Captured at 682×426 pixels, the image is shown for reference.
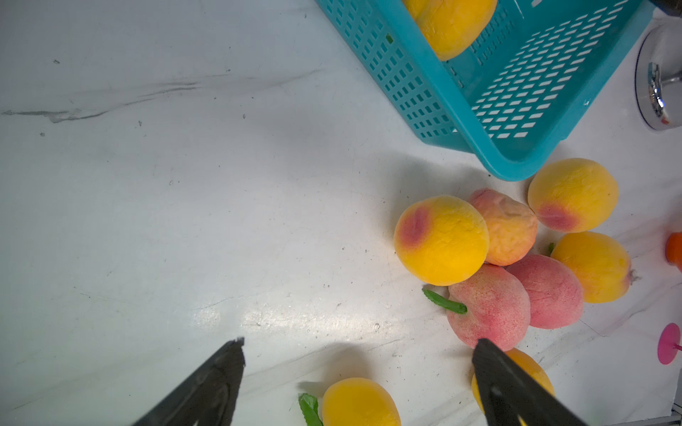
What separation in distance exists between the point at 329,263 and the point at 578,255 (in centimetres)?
29.3

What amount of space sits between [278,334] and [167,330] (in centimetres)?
8.8

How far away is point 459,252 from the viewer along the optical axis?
0.616 feet

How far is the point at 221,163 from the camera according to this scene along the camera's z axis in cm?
19.7

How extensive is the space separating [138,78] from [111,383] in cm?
21.8

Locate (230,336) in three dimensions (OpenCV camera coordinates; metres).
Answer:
(-0.107, 0.101, 0.210)

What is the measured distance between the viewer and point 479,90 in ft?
0.857

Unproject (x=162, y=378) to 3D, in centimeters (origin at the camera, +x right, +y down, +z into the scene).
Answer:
(-15.6, 12.6, 19.6)

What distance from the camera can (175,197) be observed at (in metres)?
0.189

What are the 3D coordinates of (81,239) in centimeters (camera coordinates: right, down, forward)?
(-19.6, 1.7, 17.3)

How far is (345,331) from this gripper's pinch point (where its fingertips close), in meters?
0.161

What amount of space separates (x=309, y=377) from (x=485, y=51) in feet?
1.230

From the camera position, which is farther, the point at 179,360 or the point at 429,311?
the point at 429,311

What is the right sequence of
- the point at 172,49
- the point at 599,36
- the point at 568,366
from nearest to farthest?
the point at 172,49, the point at 599,36, the point at 568,366

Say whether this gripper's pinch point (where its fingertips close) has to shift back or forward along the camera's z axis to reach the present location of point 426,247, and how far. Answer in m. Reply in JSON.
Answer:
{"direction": "forward", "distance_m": 0.097}

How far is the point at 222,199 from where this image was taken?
199 mm

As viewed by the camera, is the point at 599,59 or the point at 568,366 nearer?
the point at 599,59

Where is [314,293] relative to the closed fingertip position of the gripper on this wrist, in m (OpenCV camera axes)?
(-0.037, 0.021, 0.135)

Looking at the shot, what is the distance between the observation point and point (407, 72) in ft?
0.562

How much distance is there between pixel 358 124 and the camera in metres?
0.229

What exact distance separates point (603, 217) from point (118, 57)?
45.8 centimetres

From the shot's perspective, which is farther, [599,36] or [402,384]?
[402,384]

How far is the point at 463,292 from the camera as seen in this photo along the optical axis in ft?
0.787

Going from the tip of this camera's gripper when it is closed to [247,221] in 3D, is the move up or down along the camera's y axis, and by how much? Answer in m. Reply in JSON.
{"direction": "up", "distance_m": 0.045}

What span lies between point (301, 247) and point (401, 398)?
0.202m

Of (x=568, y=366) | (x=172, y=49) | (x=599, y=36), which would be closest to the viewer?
(x=172, y=49)

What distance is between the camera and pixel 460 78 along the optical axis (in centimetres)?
25.9
